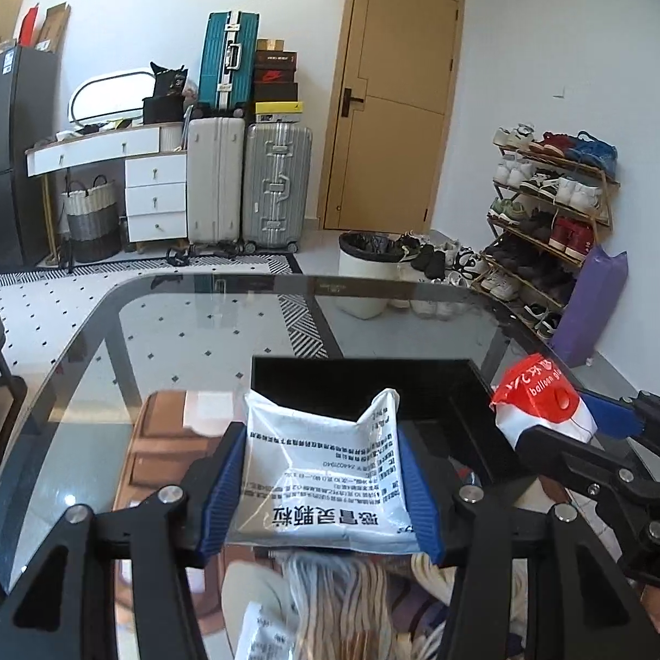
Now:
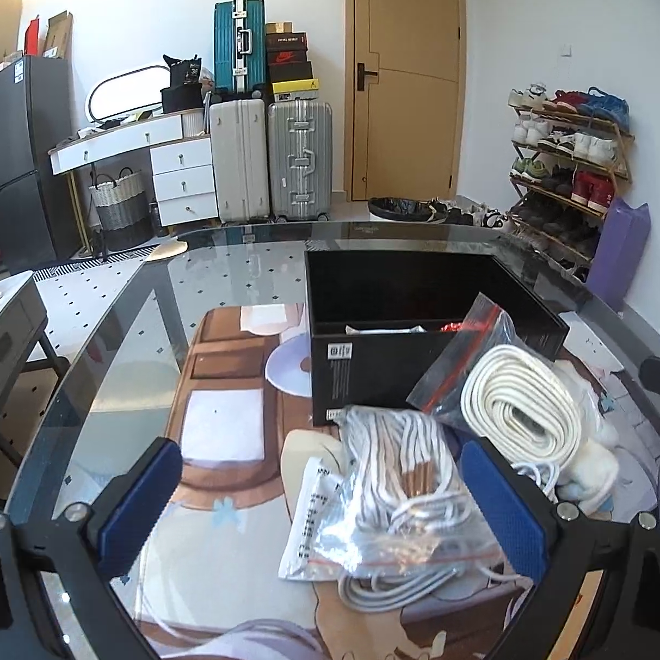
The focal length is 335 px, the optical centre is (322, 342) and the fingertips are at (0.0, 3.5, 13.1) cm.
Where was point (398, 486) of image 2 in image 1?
out of view
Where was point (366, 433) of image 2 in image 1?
[306, 598]
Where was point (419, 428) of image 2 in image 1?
[362, 587]
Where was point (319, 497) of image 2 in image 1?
[259, 646]
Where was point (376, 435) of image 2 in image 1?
[316, 601]
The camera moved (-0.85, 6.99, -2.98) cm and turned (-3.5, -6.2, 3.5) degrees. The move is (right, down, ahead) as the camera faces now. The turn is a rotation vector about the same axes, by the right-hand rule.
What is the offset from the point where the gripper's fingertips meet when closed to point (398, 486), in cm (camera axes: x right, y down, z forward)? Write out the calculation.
In image 1: out of view, so can't triangulate
Estimated depth ~ 12.8 cm
Right of the camera ~ 3.2 cm
Down from the camera ~ 6.0 cm
Offset = (right, down, depth) - fingertips = (3.2, 6.0, 12.8) - (0.0, 3.5, 13.1) = (3.2, 2.5, -0.3) cm
Between the fingers? no
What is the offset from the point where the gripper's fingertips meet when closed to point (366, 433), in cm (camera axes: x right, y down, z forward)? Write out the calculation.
In image 1: (306, 598)
Lens distortion: too large to triangulate
Estimated depth ~ 15.9 cm
Right of the camera ~ 2.2 cm
Down from the camera ~ 4.5 cm
Offset = (right, down, depth) - fingertips = (2.2, 4.5, 15.9) - (0.0, 3.5, 13.1) = (2.2, 1.0, 2.8) cm
Between the fingers? no
